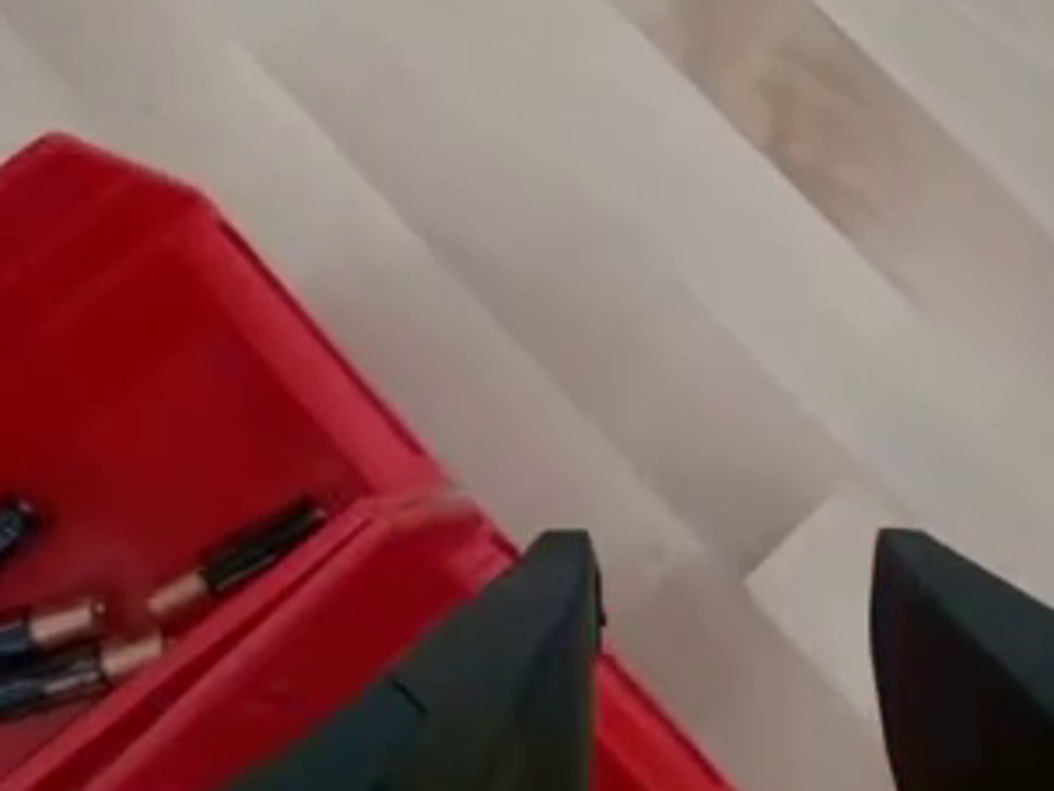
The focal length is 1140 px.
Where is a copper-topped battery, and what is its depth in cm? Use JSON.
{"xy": [236, 551], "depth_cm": 30.2}
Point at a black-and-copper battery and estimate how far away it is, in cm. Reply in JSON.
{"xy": [1, 645], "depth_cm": 29.1}
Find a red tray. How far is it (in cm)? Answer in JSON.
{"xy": [127, 386], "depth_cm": 31.3}
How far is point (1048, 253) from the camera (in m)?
0.34
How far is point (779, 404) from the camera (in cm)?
32.9
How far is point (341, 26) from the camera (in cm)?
34.5
